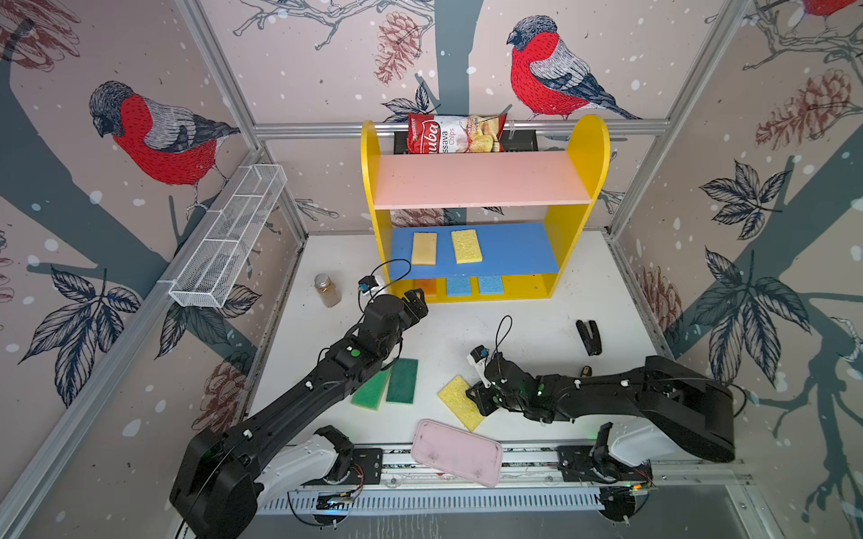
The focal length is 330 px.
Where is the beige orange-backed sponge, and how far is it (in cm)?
(424, 252), 96.2 cm
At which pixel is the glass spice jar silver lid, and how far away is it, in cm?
(330, 295), 98.0 cm
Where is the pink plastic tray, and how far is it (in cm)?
(443, 448), 74.9 cm
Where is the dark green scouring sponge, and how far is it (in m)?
(403, 375), 0.869 m
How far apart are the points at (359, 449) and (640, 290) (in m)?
1.001
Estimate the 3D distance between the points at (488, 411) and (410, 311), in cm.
30.5
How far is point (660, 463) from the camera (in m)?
0.761
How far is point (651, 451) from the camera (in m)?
0.551
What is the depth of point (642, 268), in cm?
110.1
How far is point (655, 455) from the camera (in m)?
0.559
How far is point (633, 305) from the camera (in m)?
1.029
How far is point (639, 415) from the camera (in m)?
0.456
